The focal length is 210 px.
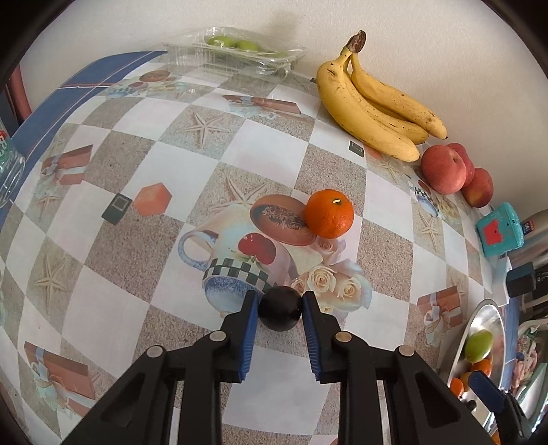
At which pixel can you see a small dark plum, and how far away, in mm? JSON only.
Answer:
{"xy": [279, 309], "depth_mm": 109}

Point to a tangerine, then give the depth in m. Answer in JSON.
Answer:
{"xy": [329, 213], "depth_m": 0.135}

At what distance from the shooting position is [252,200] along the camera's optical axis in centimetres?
15.4

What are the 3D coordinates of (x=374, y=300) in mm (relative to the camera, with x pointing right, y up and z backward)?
(77, -47, -149)

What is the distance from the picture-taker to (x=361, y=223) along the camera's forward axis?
0.171 m

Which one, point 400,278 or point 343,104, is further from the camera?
point 343,104

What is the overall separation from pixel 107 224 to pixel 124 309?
2.55 inches

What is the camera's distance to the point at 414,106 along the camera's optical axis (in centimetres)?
19.9

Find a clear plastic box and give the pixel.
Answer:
(236, 51)

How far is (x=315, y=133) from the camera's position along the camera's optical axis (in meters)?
0.199

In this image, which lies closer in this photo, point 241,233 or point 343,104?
point 241,233

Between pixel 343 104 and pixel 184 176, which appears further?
pixel 343 104

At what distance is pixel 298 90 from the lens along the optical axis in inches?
9.41

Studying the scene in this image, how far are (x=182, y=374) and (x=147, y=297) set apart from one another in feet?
0.228

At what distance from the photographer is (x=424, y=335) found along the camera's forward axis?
0.488 feet

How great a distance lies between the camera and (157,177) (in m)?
0.141

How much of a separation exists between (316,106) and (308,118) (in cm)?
4.2

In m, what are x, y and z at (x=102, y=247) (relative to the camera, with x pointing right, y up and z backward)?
(-0.126, -0.004, -0.113)

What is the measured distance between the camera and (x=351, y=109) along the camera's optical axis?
0.633 ft

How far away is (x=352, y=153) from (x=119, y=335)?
0.260 meters
